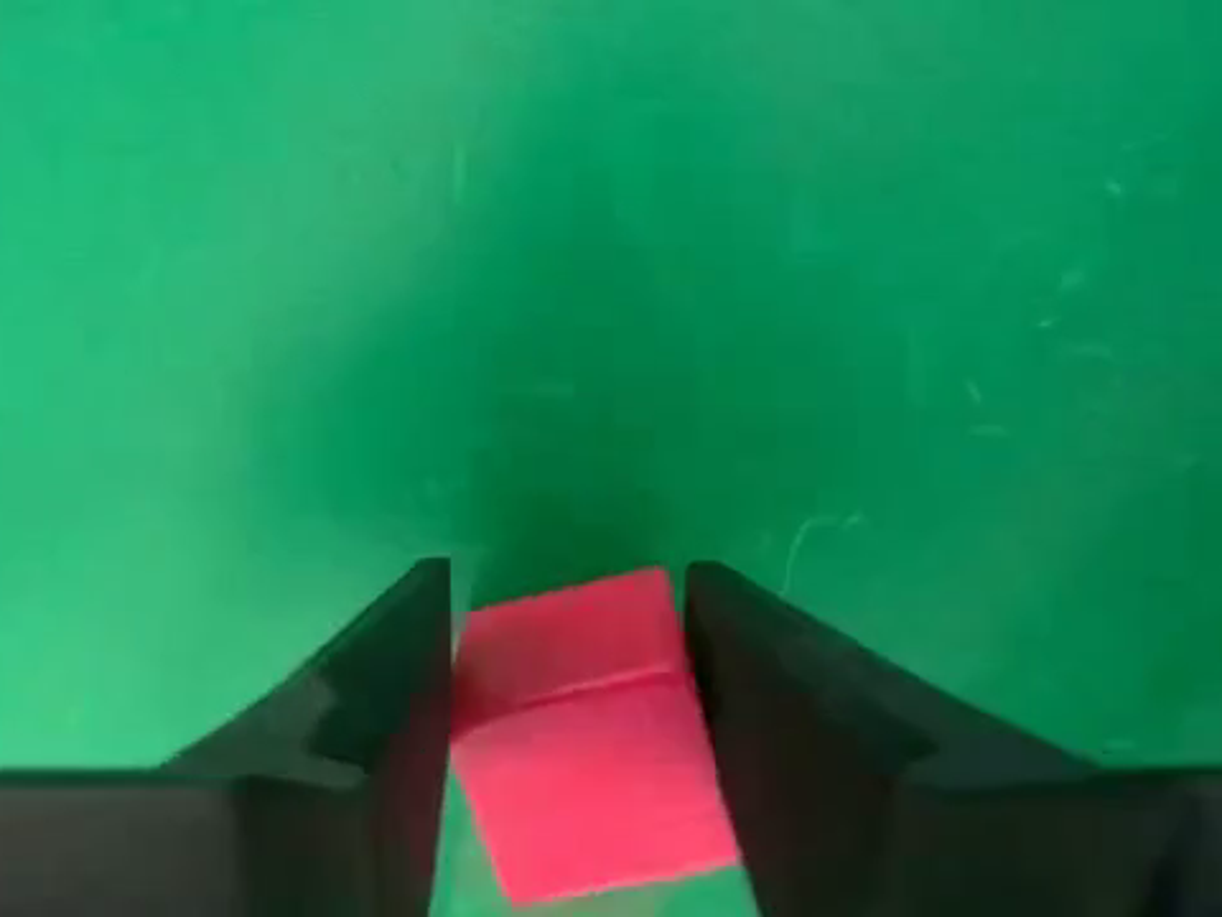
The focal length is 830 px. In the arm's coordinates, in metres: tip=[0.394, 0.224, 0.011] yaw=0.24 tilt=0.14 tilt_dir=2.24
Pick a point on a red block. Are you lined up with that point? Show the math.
Red block: at (574, 734)
Going straight down, the gripper lands at: (574, 610)
Error right in the picture: about -0.001 m
Error up in the picture: about -0.007 m
Picture right, in the arm's axes = (cos(yaw), sin(yaw)) = (cos(0.24), sin(0.24)) = (0.971, 0.238)
Picture up, in the arm's axes = (-sin(yaw), cos(yaw)) = (-0.238, 0.971)
Move = error right * picture right + error up * picture up = -0.001 * (0.971, 0.238) + (-0.007) * (-0.238, 0.971) = (0.001, -0.007) m
Target = tip + move = (0.394, 0.224) + (0.001, -0.007) = (0.395, 0.217) m
Distance to move = sqrt(0.001^2 + (-0.007)^2) = 0.007 m
Lined up (within 0.02 m)? 0.007 < 0.02, so yes
